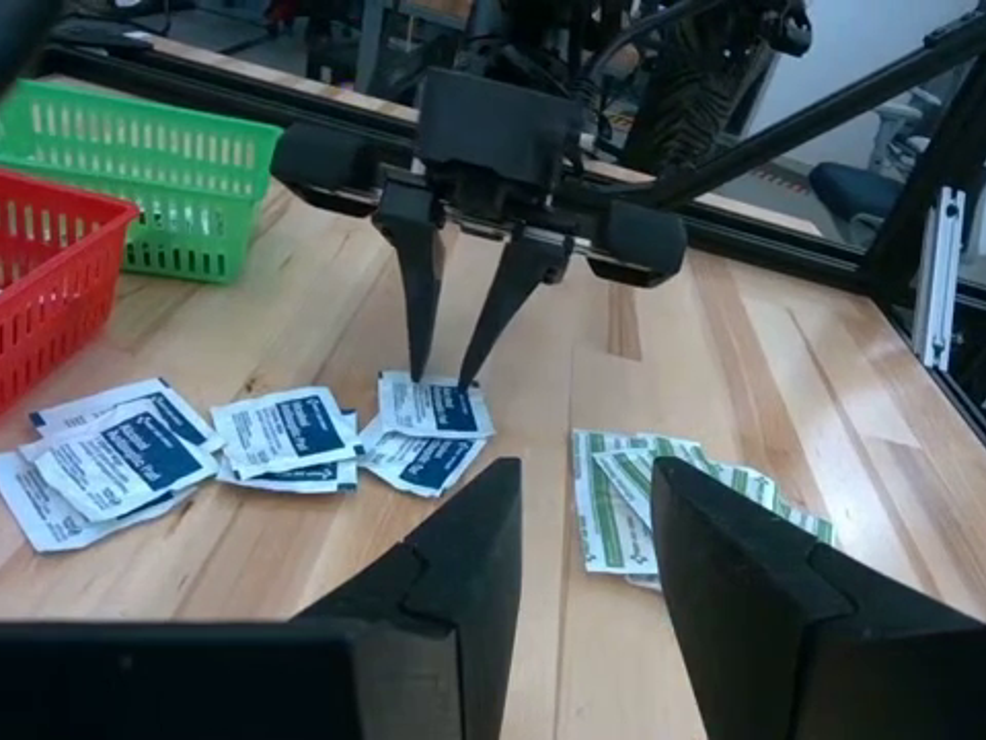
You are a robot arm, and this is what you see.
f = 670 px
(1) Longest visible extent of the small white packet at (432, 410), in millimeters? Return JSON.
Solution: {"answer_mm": 50}
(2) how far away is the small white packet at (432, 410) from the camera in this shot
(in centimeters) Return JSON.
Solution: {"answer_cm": 30.9}
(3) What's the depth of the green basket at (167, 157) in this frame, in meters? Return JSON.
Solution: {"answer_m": 0.393}
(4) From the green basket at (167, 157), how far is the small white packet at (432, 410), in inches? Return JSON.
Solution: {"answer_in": 9.5}
